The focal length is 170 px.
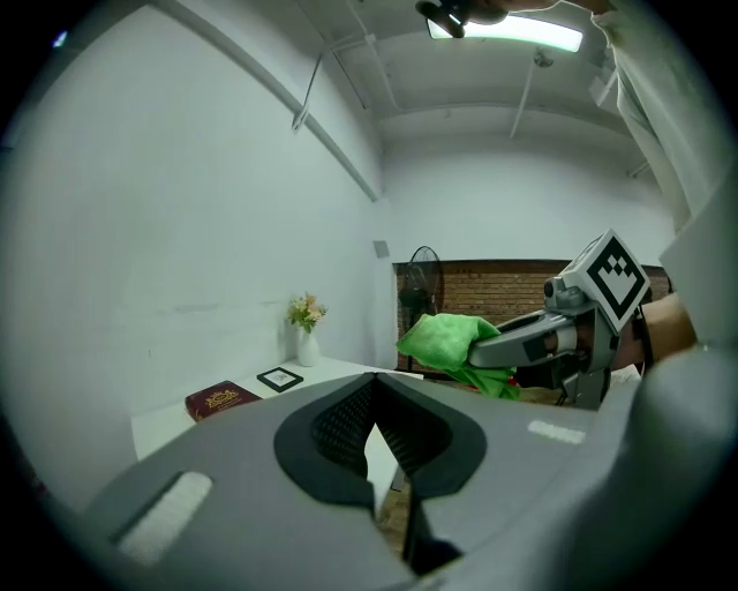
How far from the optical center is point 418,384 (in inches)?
3.60

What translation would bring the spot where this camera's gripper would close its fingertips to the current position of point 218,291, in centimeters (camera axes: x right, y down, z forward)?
(-50.9, -6.3, 35.9)

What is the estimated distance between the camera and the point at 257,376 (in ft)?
1.796

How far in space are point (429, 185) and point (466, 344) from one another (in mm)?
2072

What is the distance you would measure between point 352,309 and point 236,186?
3.555 feet

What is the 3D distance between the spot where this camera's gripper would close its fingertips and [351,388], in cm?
2.7

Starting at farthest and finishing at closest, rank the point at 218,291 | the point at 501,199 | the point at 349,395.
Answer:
the point at 501,199
the point at 218,291
the point at 349,395

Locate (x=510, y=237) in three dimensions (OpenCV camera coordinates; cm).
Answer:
(141.4, -57.9, 144.2)

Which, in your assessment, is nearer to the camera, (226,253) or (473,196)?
(226,253)

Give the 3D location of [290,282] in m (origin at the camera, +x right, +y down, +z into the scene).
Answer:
(-0.378, -0.057, 0.775)

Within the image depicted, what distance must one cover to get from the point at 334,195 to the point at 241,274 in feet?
2.782

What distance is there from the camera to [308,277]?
89.6 cm

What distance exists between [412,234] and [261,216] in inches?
60.15

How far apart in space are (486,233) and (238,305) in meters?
2.031

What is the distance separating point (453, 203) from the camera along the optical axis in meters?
1.617

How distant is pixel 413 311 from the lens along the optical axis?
128.4 cm

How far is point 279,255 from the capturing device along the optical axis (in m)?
0.713

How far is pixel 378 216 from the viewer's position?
180.6cm

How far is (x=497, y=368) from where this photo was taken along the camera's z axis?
135 millimetres

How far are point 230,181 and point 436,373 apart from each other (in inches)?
93.32

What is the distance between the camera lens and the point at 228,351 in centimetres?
49.2

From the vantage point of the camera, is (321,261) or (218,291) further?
(321,261)

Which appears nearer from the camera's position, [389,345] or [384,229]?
[384,229]

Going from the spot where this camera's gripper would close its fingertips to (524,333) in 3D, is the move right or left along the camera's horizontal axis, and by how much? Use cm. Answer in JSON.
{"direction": "right", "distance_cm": 12.6}

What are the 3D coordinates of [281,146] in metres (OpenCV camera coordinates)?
(-0.426, -0.716, 0.635)

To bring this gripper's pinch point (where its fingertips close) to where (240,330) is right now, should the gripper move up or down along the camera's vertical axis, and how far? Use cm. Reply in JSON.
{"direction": "down", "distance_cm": 7.9}

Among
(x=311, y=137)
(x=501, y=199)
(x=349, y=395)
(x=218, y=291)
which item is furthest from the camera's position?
(x=501, y=199)
